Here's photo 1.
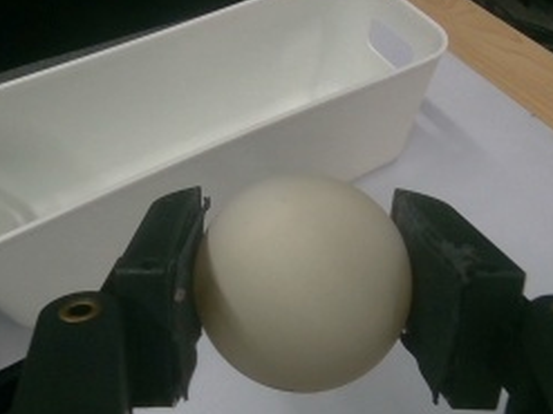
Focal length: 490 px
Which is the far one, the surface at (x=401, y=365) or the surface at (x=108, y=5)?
The surface at (x=108, y=5)
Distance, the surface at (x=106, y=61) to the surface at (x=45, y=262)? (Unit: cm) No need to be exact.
12 centimeters
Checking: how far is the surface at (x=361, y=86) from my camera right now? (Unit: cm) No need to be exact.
25 centimeters
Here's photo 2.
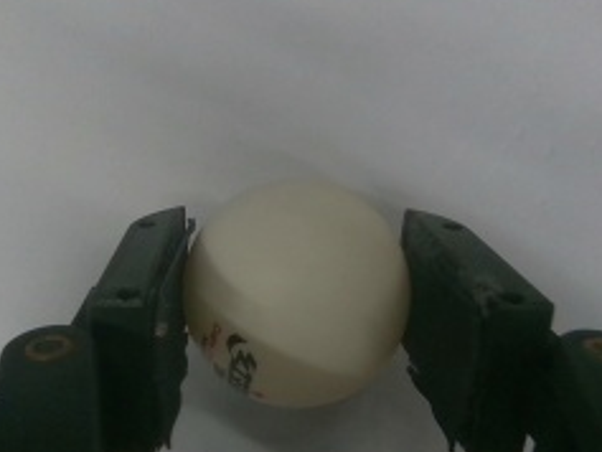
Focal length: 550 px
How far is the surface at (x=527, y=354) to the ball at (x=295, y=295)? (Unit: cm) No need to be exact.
3 centimeters
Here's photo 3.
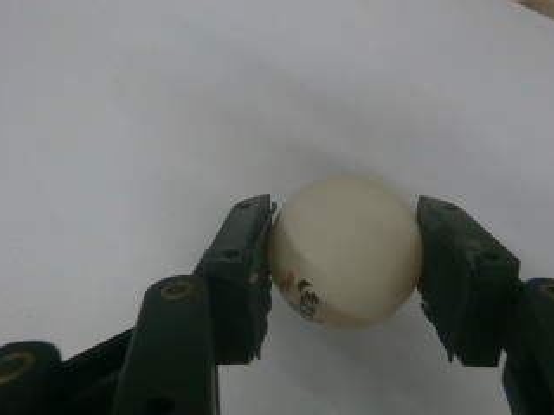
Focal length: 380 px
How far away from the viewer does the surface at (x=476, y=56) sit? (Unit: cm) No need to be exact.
17 centimeters
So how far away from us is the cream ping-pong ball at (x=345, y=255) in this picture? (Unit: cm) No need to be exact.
8 centimeters
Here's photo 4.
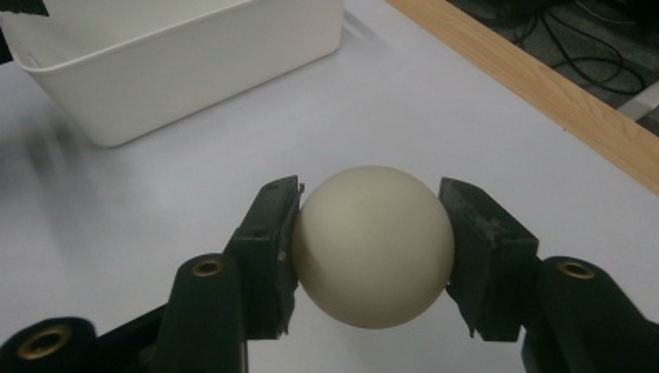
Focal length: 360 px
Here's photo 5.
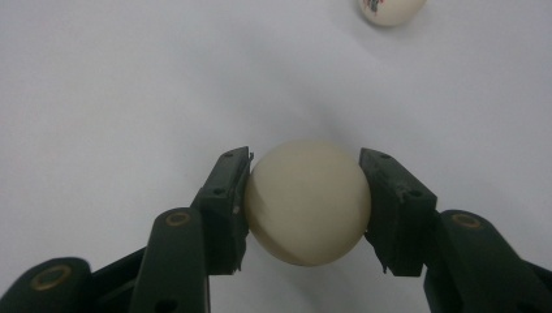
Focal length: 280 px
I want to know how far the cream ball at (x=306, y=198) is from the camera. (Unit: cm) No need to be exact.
7 centimeters
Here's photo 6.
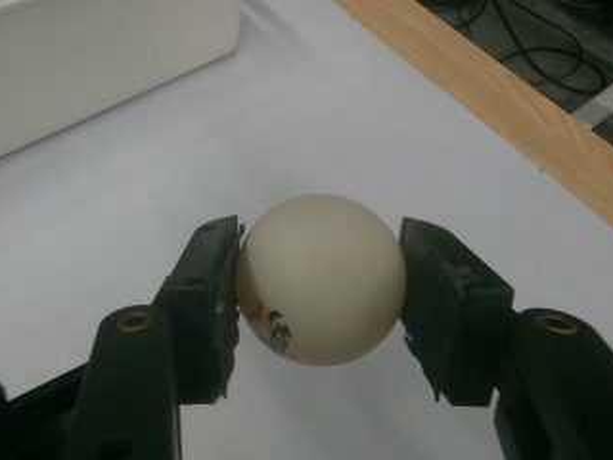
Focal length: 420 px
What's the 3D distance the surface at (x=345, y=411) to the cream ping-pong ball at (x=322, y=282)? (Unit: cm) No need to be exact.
16 centimeters
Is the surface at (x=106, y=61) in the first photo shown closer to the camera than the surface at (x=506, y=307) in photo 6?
No
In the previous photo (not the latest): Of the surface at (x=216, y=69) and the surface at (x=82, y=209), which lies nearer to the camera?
The surface at (x=82, y=209)
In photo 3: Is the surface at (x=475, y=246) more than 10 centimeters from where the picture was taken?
No
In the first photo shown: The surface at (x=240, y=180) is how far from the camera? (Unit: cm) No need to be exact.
25 centimeters
